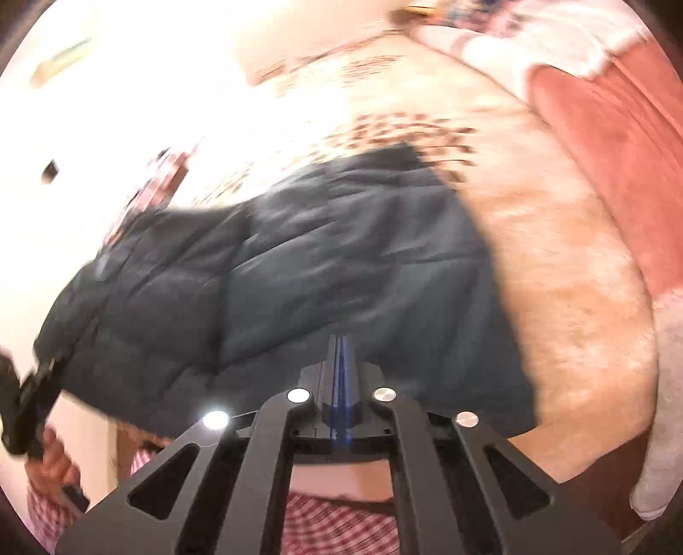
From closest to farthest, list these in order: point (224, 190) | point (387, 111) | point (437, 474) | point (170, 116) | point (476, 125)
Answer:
1. point (437, 474)
2. point (476, 125)
3. point (387, 111)
4. point (224, 190)
5. point (170, 116)

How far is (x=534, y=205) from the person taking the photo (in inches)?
8.77

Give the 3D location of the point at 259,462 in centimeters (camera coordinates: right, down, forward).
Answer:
(-1.9, 4.1, 4.8)

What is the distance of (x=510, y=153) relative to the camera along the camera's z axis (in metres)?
0.268

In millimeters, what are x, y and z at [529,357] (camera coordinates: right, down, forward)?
(150, 60, 167)

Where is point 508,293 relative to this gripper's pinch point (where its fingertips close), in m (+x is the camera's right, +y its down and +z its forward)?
(0.144, -0.026, 0.070)

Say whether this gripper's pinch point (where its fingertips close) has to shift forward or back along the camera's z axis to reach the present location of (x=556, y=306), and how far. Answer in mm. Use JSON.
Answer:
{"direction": "forward", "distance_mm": 44}

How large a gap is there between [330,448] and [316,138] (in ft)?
1.782

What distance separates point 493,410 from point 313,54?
5.604ft

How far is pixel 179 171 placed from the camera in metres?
1.532

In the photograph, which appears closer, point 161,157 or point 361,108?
point 361,108

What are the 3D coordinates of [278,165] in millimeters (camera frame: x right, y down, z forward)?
(-130, -236, 491)

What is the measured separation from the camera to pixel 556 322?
16.7 centimetres

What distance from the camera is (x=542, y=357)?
161mm

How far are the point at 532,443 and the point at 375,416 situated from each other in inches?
6.61

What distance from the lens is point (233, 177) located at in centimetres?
60.8

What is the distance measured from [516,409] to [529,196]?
22.1 centimetres

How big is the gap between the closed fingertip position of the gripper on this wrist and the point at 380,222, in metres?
0.143

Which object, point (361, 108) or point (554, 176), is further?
point (361, 108)

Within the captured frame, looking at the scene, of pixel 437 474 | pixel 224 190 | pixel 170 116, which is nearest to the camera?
pixel 437 474

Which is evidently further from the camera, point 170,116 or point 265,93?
point 170,116

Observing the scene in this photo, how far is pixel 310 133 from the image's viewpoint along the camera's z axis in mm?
512

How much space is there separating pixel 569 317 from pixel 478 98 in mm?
428

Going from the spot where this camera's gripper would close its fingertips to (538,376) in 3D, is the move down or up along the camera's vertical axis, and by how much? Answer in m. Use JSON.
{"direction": "down", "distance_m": 0.038}

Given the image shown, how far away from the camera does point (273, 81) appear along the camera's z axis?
45.98 inches

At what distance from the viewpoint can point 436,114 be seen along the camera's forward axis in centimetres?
37.2

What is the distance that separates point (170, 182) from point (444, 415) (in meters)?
1.940
